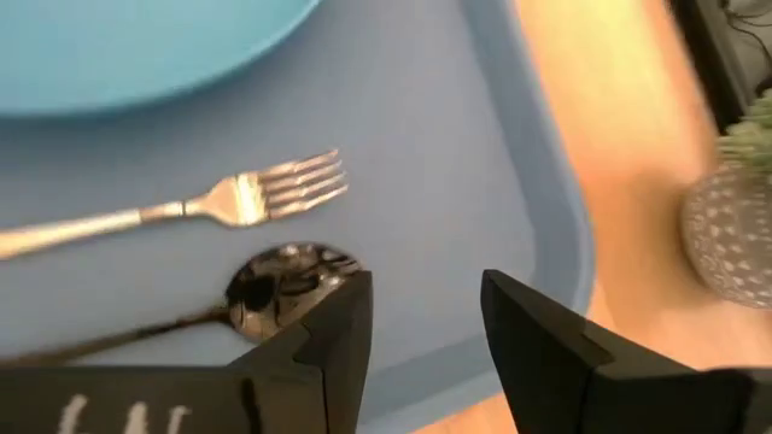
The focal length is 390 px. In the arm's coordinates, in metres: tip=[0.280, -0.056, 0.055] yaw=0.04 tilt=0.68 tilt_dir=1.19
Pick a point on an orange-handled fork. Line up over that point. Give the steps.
Orange-handled fork: pixel (243, 198)
Spot straight below the gripper: (364, 297)
Error right in the image ≈ -0.053 m
Error up in the image ≈ 0.039 m
Image right, in the arm's axes = (cos(yaw), sin(yaw)) = (cos(0.04), sin(0.04)) = (0.999, 0.040)
Image up, in the arm's axes = (-sin(yaw), cos(yaw)) = (-0.040, 0.999)
Move = error right · image right + error up · image up = -0.053 · (0.999, 0.040) + 0.039 · (-0.040, 0.999) = (-0.055, 0.037) m
Goal = tip + move = (0.280, -0.056) + (-0.055, 0.037) = (0.225, -0.019) m
Distance to move = √((-0.055)² + 0.037²) = 0.066 m
Already lined up (within 0.02 m)? 0.066 ≥ 0.02, so no
